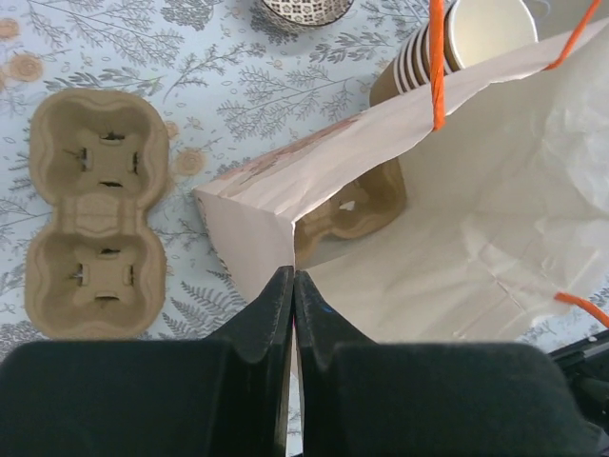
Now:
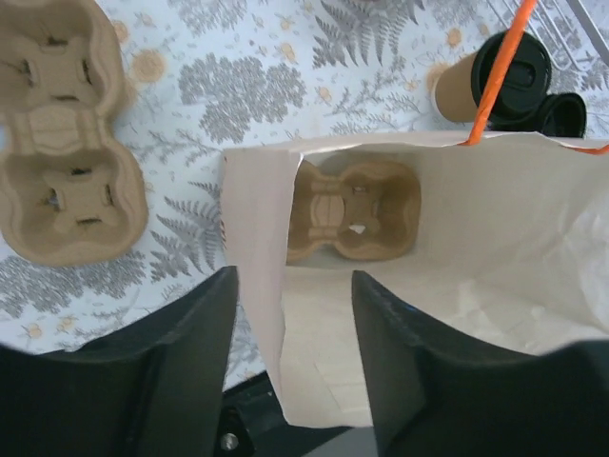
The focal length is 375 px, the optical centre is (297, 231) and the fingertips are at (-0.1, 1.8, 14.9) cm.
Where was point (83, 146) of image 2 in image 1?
[118, 232]
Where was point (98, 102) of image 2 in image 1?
[140, 193]
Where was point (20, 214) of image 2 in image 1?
[46, 287]
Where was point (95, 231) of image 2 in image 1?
[111, 310]
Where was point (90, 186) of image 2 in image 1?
[115, 264]
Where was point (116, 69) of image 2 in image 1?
[162, 165]
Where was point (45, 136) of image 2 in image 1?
[87, 220]
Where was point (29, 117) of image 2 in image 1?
[77, 201]
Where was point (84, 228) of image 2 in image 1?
[101, 304]
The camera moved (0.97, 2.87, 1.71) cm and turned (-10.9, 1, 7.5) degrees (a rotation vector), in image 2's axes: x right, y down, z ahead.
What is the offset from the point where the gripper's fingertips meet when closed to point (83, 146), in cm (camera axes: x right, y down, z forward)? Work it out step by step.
Same point in image 1: (118, 232)
Lens distortion: small
With the camera's turn undone = (118, 232) rotated by (10.9, -1, -7.5) degrees = (105, 184)
Parallax in y = 184 - 146 = 38 px
Pixels from centre = 184 - 231 = -47 px
Depth = (focal length * move down - pixels from centre * move ahead) / parallax = (375 * 2.87 - (-47) * 1.71) / 38 = (1076.25 - (-80.37)) / 38 = 1156.62 / 38 = 30.4 cm
Right of the camera ~ -17.5 cm
Down from the camera ~ -7.1 cm
Offset = (right, down, depth) - fingertips = (-17.5, -7.1, 30.4) - (-0.1, 1.8, 14.9) = (-17.4, -8.9, 15.5) cm
Would closing now pinch that exact spot? no
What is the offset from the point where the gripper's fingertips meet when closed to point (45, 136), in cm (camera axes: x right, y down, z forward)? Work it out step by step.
Same point in image 1: (87, 220)
Lens distortion: small
With the camera's turn undone = (87, 220) rotated by (10.9, -1, -7.5) degrees = (70, 176)
Parallax in y = 176 - 136 = 40 px
Pixels from centre = 176 - 231 = -55 px
Depth = (focal length * move down - pixels from centre * move ahead) / parallax = (375 * 2.87 - (-55) * 1.71) / 40 = (1076.25 - (-94.05)) / 40 = 1170.3 / 40 = 29.3 cm
Right of the camera ~ -20.0 cm
Down from the camera ~ -7.5 cm
Offset = (right, down, depth) - fingertips = (-20.0, -7.5, 29.3) - (-0.1, 1.8, 14.9) = (-19.9, -9.3, 14.4) cm
Would closing now pinch that exact spot? no
